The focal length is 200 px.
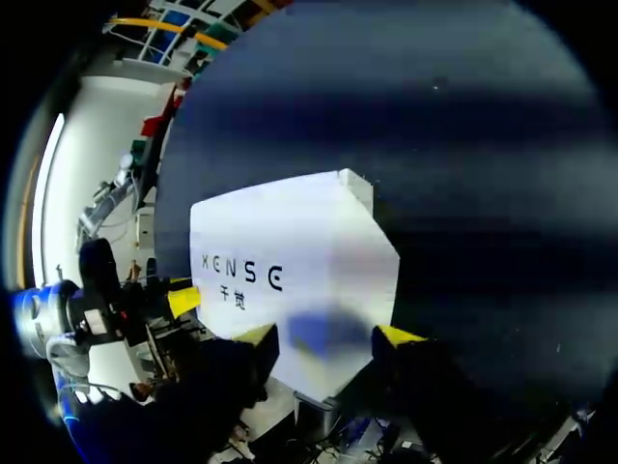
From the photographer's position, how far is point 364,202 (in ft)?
0.41

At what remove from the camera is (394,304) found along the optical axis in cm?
12.8

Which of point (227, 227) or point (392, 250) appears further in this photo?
point (227, 227)

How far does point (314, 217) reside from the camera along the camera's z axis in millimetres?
102

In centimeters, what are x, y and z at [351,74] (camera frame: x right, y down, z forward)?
(2.6, -15.9, 13.5)

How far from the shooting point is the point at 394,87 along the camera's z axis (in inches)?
4.60

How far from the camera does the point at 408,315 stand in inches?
4.84

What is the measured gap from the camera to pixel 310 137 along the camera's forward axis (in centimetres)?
16.0

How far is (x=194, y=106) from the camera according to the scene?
13.59 inches

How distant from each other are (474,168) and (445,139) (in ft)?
0.09

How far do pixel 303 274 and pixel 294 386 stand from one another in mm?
90

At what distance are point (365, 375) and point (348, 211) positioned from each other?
0.13m

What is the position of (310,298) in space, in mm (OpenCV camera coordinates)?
(-7, 27, 106)

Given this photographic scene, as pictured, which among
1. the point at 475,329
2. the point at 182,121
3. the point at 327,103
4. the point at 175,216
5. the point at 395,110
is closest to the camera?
the point at 475,329

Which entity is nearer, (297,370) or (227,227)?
(297,370)

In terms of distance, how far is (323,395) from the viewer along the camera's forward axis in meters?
0.11

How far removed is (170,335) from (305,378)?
2606 millimetres

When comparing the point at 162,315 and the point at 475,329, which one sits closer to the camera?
the point at 475,329

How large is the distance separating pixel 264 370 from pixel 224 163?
254 mm

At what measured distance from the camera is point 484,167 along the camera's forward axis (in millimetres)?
91

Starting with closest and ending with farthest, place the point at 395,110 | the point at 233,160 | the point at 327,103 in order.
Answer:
the point at 395,110, the point at 327,103, the point at 233,160

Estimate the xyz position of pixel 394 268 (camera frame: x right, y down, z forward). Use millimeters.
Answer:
(45, 13, 121)

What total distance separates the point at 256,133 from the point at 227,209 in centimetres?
11.3
